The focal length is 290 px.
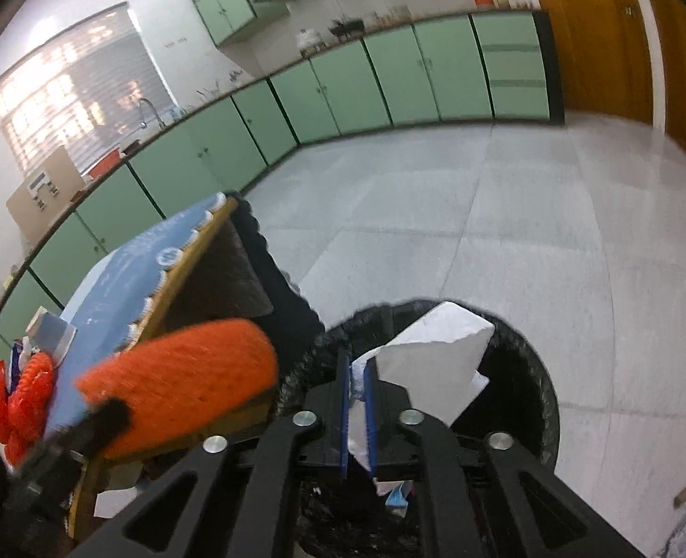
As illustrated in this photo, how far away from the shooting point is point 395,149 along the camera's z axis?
5.336 feet

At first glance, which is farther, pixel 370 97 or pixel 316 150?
pixel 316 150

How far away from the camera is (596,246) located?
2.079 ft

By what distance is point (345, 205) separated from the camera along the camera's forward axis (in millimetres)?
1323

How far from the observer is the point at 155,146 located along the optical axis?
141.6 centimetres

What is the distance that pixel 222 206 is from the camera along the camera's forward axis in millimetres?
364

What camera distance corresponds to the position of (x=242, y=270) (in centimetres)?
47.1

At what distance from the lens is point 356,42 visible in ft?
4.799

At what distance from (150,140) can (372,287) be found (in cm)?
168.4

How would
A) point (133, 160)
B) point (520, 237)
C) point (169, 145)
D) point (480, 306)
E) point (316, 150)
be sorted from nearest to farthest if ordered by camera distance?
1. point (480, 306)
2. point (520, 237)
3. point (133, 160)
4. point (169, 145)
5. point (316, 150)

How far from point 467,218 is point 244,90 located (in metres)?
2.009

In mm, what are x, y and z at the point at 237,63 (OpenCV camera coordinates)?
(-1099, -2205, 2209)

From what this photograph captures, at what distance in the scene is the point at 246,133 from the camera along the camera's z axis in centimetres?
197.6

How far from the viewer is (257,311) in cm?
53.7

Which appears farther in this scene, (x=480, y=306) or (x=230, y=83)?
(x=230, y=83)

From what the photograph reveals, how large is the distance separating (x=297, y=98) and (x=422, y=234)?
1851 mm

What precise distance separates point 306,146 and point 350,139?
1.778 ft

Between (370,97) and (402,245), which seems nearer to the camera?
(402,245)

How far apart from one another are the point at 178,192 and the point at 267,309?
1578 millimetres

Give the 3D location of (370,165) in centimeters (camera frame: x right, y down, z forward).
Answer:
(15.3, -64.6, 155.9)

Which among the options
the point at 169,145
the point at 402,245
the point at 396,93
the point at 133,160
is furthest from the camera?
the point at 396,93

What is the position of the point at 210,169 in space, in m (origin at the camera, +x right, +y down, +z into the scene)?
(-0.945, -0.778, 1.790)

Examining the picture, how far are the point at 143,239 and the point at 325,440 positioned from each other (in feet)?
1.605
